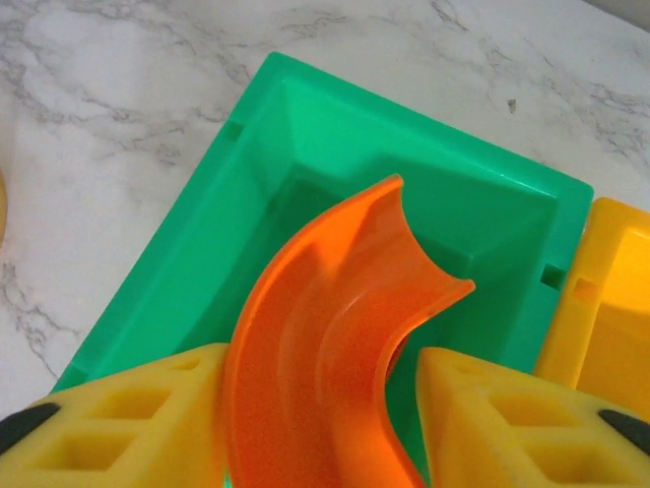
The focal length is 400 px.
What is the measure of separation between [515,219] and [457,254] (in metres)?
0.053

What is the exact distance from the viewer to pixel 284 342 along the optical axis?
9.5 centimetres

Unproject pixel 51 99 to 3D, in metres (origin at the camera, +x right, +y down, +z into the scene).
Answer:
(-0.157, -0.083, 0.227)

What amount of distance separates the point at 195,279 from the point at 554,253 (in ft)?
0.396

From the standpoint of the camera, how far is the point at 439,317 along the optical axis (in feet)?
0.629

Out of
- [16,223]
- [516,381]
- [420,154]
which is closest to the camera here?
[516,381]

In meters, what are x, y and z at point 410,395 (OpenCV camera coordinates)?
(0.040, 0.070, 0.182)

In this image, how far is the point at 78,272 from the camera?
20.1 cm

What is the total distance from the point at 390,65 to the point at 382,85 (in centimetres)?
1.5

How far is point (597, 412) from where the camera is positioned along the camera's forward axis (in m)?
0.063

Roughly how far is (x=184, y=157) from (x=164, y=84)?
0.049 metres

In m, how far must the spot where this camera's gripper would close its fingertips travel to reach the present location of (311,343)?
0.007

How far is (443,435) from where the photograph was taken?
0.251 feet

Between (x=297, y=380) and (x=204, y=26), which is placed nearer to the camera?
(x=297, y=380)

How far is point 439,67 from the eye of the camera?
0.762 feet

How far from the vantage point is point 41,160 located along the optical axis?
217mm

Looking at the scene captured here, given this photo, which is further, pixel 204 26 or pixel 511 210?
pixel 204 26

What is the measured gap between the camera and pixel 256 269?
0.645 feet

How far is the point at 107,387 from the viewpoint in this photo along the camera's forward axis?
0.071 meters

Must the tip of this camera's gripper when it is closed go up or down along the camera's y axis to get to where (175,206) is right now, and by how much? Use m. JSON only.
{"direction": "up", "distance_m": 0.041}

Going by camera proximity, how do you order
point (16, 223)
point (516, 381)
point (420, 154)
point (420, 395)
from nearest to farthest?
1. point (516, 381)
2. point (420, 395)
3. point (420, 154)
4. point (16, 223)

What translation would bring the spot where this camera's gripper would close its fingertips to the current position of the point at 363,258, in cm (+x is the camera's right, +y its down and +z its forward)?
(0.9, -2.5, 0.8)

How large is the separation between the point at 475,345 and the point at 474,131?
0.131 m

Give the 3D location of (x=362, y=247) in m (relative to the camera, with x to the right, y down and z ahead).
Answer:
(0.010, 0.001, 0.102)

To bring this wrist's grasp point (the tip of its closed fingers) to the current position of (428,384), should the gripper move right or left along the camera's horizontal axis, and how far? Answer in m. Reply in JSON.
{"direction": "right", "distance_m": 0.022}

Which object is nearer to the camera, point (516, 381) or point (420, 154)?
point (516, 381)

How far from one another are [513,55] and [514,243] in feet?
0.475
